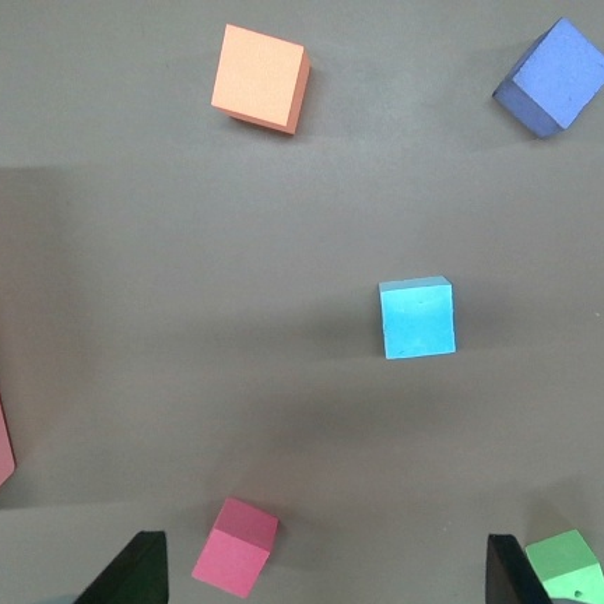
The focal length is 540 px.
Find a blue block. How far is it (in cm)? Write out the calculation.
Position in the image: (562, 70)
Opposite edges: (524, 53), (584, 106)
Span in pixels = √((584 - 524)² + (106 - 53)²) = 80 px
True span ≈ 6.2 cm
Depth = focal length · true span / span in pixels = 540 · 6.2 / 80 = 41.9 cm
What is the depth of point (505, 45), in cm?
46.7
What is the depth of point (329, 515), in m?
0.575
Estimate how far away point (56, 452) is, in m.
0.550
